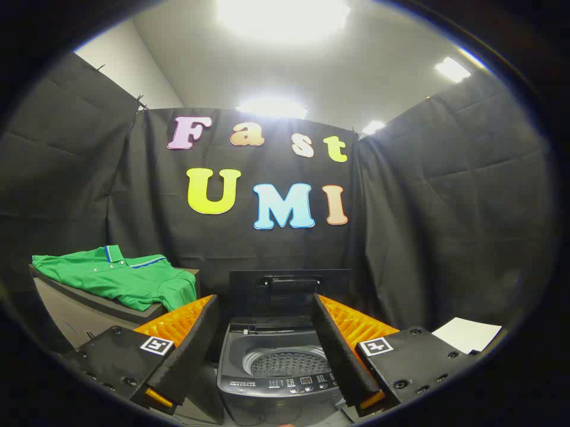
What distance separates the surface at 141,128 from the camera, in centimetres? 92.0 centimetres.
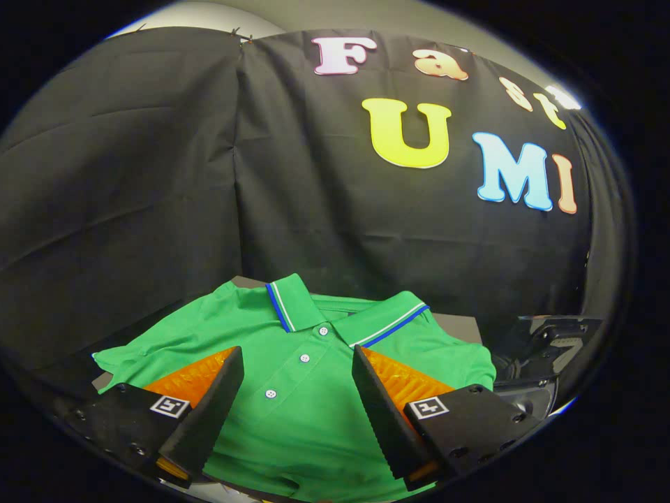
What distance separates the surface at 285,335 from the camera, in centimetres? 21.9 centimetres.
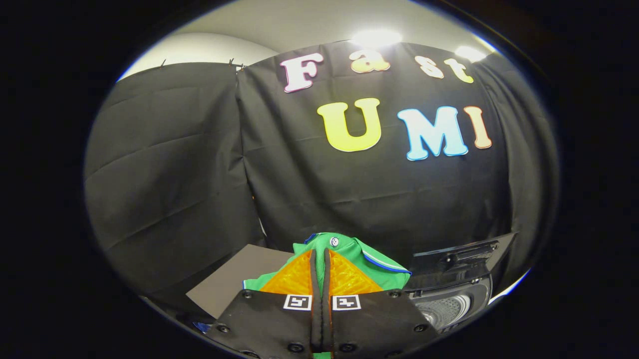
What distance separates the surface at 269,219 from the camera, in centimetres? 91.0 centimetres.
